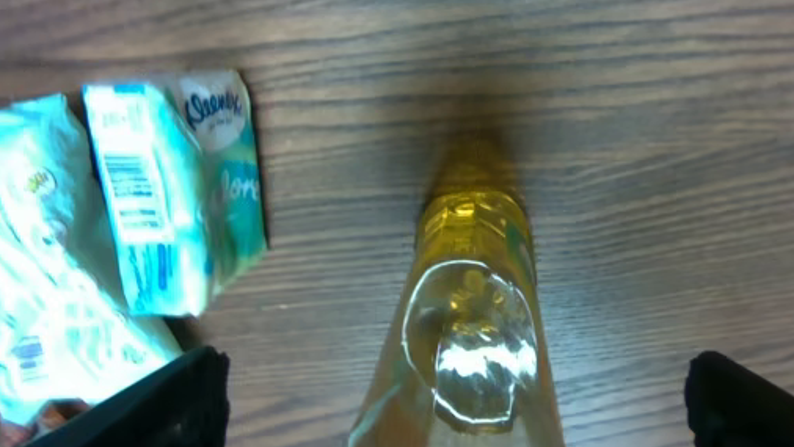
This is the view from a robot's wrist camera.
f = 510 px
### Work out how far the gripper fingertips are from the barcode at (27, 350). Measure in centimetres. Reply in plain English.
The distance separating the barcode at (27, 350) from the fingertips is 20.8 centimeters.

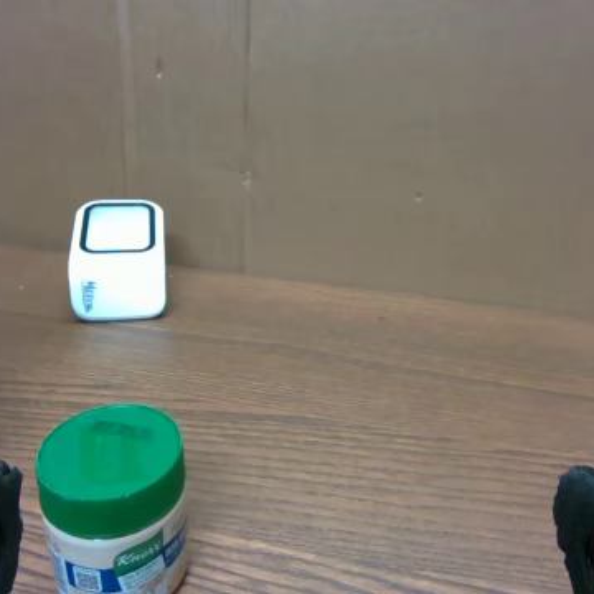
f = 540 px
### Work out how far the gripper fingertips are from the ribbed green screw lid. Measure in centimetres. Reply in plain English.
The distance separating the ribbed green screw lid from the fingertips is 17.9 centimeters.

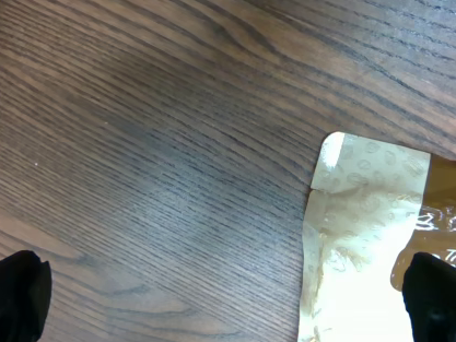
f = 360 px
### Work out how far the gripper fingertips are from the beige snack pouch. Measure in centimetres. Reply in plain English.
The distance separating the beige snack pouch from the fingertips is 10.6 centimeters.

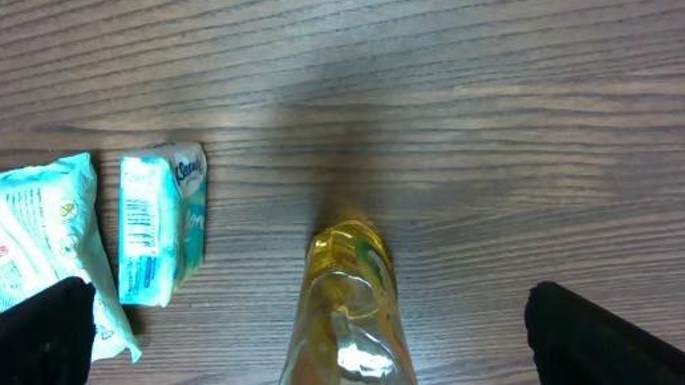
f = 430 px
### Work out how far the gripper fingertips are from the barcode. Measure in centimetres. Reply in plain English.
The distance separating the barcode from the fingertips is 13.2 centimeters.

